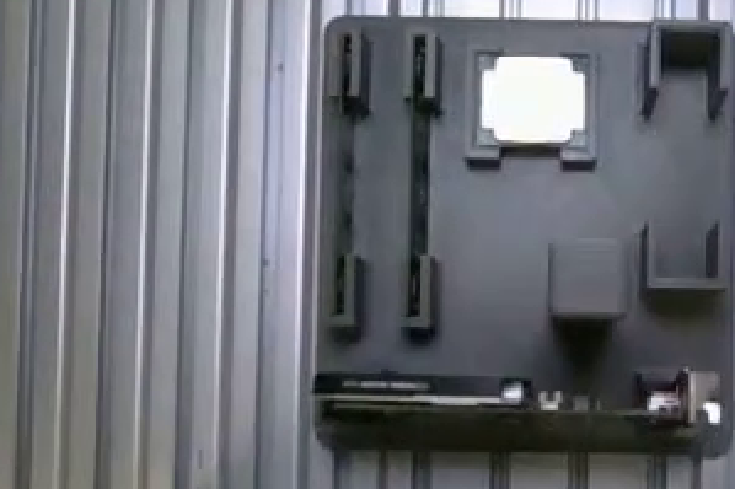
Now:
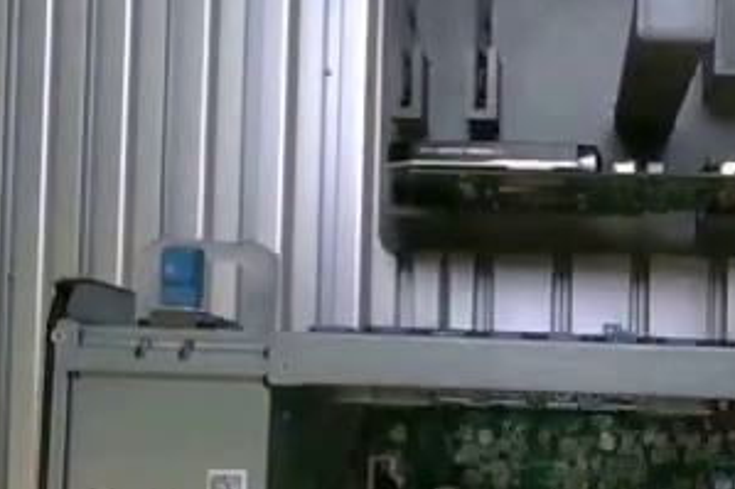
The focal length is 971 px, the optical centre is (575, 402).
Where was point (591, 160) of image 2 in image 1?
[516, 393]
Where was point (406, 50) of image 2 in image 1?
[341, 255]
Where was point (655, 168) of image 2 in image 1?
[580, 403]
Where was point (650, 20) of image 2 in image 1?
[560, 298]
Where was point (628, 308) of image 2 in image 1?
out of view
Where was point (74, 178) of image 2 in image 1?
[10, 376]
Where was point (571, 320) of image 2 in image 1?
out of view
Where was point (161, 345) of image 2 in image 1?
out of view
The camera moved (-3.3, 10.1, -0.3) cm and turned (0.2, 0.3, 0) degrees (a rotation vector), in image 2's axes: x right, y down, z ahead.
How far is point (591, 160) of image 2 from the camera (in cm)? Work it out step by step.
Match in image 1: (516, 393)
Lens distortion: small
Without the rotation = (516, 393) rotated by (-0.2, -0.3, 0) degrees = (511, 396)
Shift in y = 396 - 160 = 236 px
Pixels from centre = 396 - 402 = -6 px
Depth = (focal length * move down - pixels from centre * move ahead) / shift = (971 * 10.1 - (-6) * (-0.3)) / 236 = (9807.1 - 1.8) / 236 = 9805.3 / 236 = 41.5 cm
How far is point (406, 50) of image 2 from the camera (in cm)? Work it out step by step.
Match in image 1: (341, 255)
Lens distortion: small
Without the rotation = (341, 255) rotated by (-0.2, -0.3, 0) degrees = (336, 258)
Shift in y = 258 - 50 = 208 px
Pixels from centre = 258 - 402 = -144 px
Depth = (focal length * move down - pixels from centre * move ahead) / shift = (971 * 10.1 - (-144) * (-0.3)) / 208 = (9807.1 - 43.2) / 208 = 9763.9 / 208 = 46.9 cm
